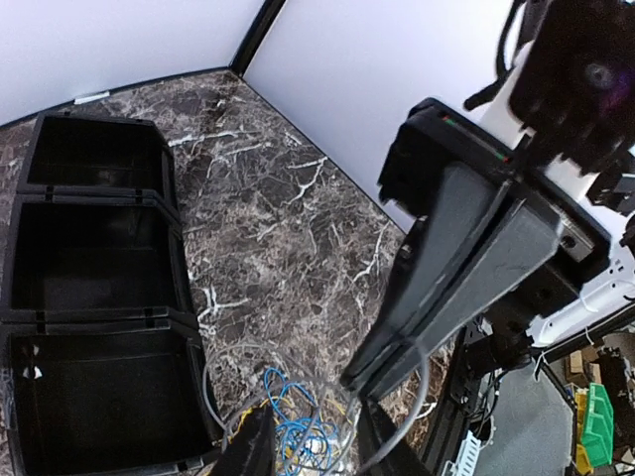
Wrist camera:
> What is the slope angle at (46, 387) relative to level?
3°
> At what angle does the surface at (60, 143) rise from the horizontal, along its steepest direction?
89°
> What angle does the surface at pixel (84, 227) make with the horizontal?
90°
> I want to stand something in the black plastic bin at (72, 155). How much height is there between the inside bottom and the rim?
7.7 cm
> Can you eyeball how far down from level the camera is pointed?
42°
